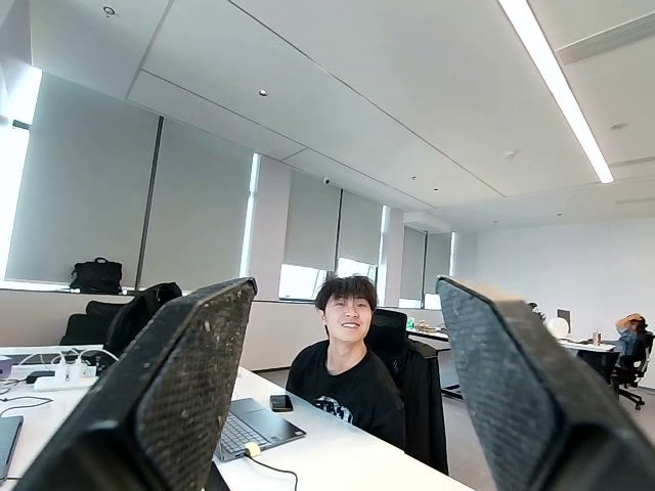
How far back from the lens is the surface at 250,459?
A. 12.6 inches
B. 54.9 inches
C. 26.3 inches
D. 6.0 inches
C
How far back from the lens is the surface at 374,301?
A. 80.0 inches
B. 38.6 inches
B
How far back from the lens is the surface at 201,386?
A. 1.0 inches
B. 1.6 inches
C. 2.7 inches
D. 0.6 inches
C
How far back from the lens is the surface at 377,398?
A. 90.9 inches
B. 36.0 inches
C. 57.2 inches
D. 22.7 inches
B
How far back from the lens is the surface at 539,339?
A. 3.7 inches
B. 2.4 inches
B
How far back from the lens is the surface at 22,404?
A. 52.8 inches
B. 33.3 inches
B
